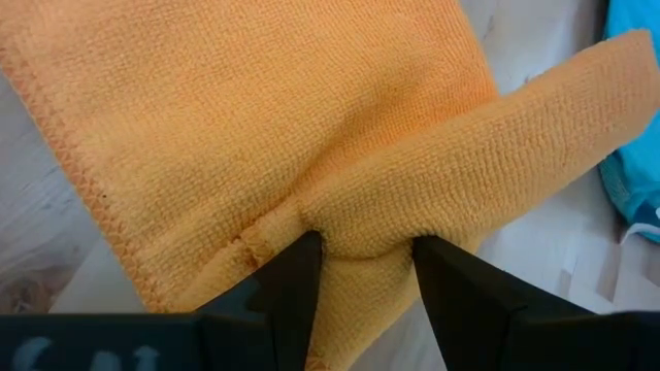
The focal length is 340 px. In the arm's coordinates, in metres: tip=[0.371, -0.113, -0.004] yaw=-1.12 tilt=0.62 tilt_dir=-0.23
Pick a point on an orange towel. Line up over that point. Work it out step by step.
Orange towel: pixel (360, 239)
Where the gripper would land: (363, 246)
Offset right in the image ≈ -0.005 m
Offset up in the image ≈ 0.003 m
Image right, in the arm's axes = (cos(yaw), sin(yaw)) = (cos(-1.12), sin(-1.12)) = (0.436, -0.900)
Image up, in the arm's axes = (-sin(yaw), cos(yaw)) = (0.900, 0.436)
Move = offset right × image right + offset up × image up = -0.005 × (0.436, -0.900) + 0.003 × (0.900, 0.436) = (0.001, 0.006) m
Target = tip + move = (0.371, -0.113) + (0.001, 0.006) = (0.372, -0.107) m
Length of the move = √(0.001² + 0.006²) = 0.006 m
Lined up before moving (within 0.02 m)? 0.006 < 0.02, so yes
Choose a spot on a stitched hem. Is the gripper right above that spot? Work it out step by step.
Stitched hem: pixel (253, 242)
Where the gripper would land: (363, 246)
Offset right in the image ≈ -0.036 m
Offset up in the image ≈ 0.002 m
Image right, in the arm's axes = (cos(yaw), sin(yaw)) = (cos(-1.12), sin(-1.12)) = (0.436, -0.900)
Image up, in the arm's axes = (-sin(yaw), cos(yaw)) = (0.900, 0.436)
Move = offset right × image right + offset up × image up = -0.036 × (0.436, -0.900) + 0.002 × (0.900, 0.436) = (-0.014, 0.033) m
Target = tip + move = (0.371, -0.113) + (-0.014, 0.033) = (0.357, -0.080) m
Length of the move = √((-0.014)² + 0.033²) = 0.036 m
Lined up (within 0.02 m)? 0.036 ≥ 0.02, so no
